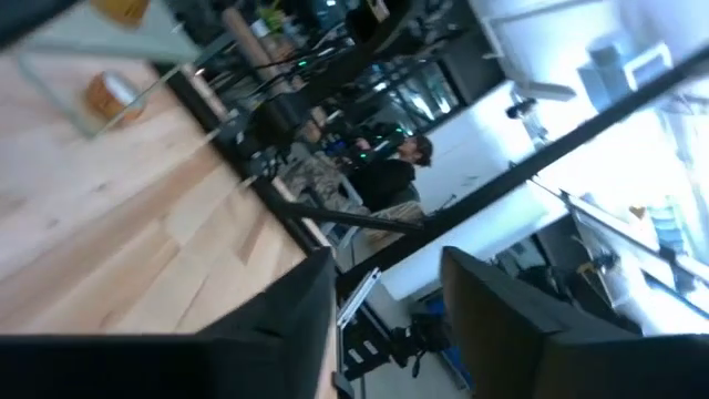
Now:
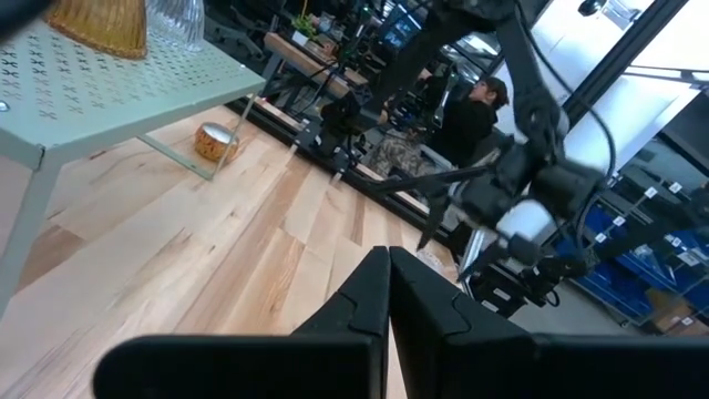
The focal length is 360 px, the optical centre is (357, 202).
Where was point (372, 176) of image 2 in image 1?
[284, 194]
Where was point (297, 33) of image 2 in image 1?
[259, 22]
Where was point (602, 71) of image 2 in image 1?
[514, 174]
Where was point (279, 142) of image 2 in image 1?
[196, 124]
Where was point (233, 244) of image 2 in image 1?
[87, 225]
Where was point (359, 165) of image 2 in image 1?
[274, 179]
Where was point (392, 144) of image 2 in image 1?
[314, 164]
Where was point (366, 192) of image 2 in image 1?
[271, 208]
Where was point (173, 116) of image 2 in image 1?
[45, 52]
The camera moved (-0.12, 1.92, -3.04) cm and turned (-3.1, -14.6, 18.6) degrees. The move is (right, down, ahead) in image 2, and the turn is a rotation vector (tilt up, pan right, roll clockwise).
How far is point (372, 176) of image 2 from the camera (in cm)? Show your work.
Match in image 1: (284, 194)
Lens distortion: small
Without the rotation = (284, 194) rotated by (3.1, 14.6, -18.6) degrees = (373, 184)
Disparity in y = 184 - 176 = 8 px, too small to triangulate
Estimated depth ≈ 85.1 cm
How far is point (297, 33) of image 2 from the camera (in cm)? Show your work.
Match in image 1: (259, 22)
Lens distortion: small
Without the rotation = (259, 22) rotated by (3.1, 14.6, -18.6) degrees = (297, 33)
Disparity in x = 297 - 297 = 0 px, too small to triangulate
Estimated depth ≈ 204.3 cm
